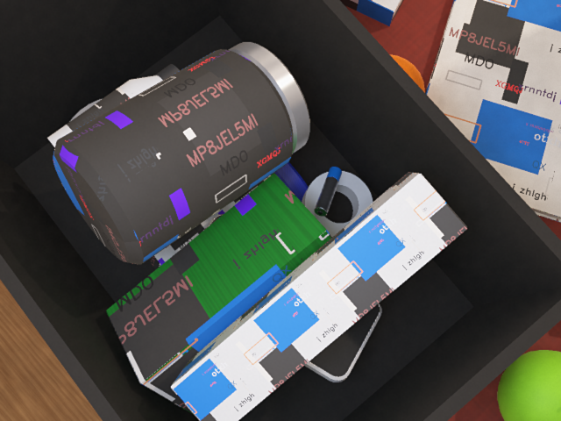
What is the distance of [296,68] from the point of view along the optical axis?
1.795ft

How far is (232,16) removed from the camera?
0.604 m

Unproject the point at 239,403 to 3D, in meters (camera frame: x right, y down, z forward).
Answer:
(-0.023, 0.109, 0.373)

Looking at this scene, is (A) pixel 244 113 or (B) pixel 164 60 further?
(B) pixel 164 60

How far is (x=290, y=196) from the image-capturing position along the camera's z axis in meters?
0.445

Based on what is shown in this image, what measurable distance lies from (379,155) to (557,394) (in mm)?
226

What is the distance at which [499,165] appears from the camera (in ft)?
1.949

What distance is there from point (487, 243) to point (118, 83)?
14.41 inches

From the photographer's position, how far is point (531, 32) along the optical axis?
620mm

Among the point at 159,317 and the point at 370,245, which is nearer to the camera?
the point at 370,245

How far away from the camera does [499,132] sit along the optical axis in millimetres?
600

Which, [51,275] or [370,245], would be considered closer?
[370,245]

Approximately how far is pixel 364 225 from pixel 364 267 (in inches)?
0.90

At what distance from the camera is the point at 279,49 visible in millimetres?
552

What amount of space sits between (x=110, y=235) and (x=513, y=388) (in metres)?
0.337

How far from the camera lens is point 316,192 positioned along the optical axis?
0.526 metres

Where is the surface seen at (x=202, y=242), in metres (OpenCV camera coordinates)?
(-0.054, 0.022, 0.456)
